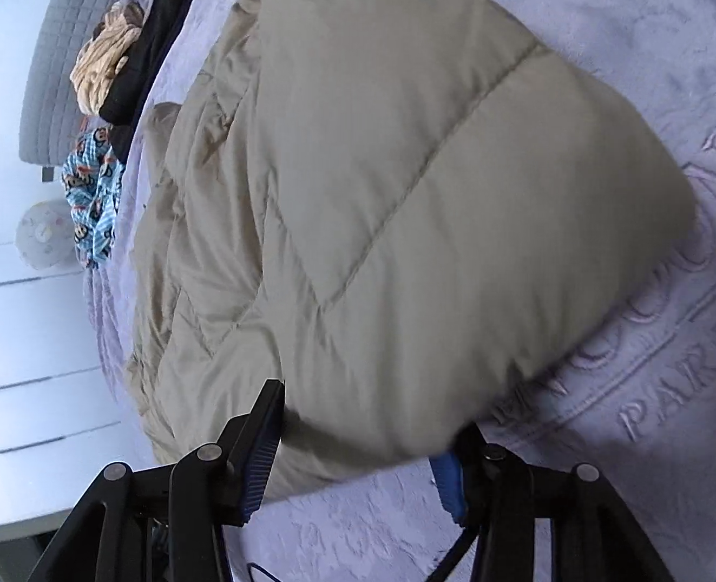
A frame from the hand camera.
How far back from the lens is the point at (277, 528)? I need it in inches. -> 7.5 inches.
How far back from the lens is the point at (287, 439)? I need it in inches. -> 4.4 inches.
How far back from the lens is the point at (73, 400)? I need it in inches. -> 53.2 inches.
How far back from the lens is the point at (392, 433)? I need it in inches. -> 3.5 inches.
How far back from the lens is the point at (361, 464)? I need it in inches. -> 3.9 inches.
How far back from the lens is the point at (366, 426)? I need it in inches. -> 3.6 inches.
